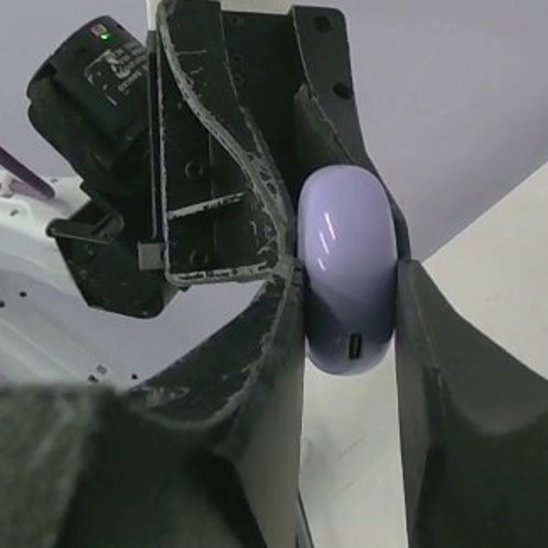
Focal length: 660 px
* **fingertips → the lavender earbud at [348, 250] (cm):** 1.3
